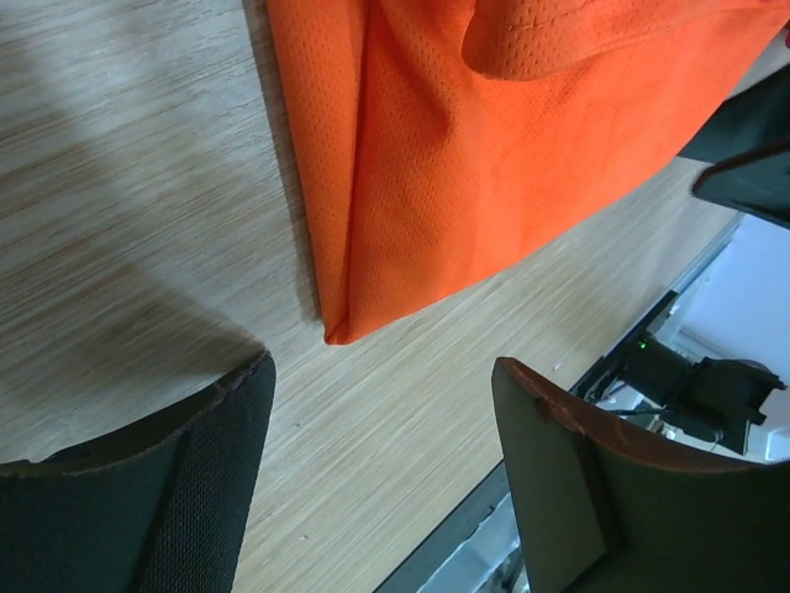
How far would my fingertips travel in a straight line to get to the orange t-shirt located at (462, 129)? About 0.071 m.
